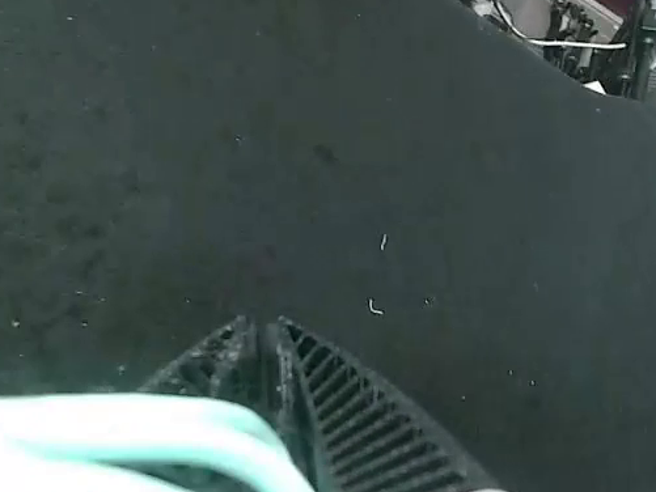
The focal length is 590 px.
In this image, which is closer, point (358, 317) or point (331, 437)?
point (331, 437)

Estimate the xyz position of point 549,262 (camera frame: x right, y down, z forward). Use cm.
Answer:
(10.8, 0.8, 28.8)

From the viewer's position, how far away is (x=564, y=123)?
1.065 ft

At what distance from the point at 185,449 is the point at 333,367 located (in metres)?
0.039

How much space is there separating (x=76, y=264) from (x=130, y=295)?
2.3 cm

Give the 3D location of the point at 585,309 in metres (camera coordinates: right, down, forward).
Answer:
(0.124, 0.031, 0.284)

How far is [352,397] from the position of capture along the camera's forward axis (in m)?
0.111

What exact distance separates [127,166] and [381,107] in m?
0.125

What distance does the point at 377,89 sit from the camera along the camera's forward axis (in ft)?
0.979

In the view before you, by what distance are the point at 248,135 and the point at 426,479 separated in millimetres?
208

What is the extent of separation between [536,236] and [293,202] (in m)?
0.122

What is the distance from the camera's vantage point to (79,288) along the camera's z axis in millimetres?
224

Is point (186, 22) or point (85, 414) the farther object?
point (186, 22)

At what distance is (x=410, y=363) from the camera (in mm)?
250

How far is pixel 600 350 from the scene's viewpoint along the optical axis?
0.278 metres

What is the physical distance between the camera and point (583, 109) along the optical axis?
0.333 meters

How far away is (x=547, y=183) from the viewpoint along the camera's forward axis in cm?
30.6

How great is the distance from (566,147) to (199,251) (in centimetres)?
20.3

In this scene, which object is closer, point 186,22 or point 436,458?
point 436,458

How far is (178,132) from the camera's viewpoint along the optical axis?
0.854 feet

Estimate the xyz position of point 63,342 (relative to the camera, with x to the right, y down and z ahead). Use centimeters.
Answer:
(-9.7, 3.5, 21.6)
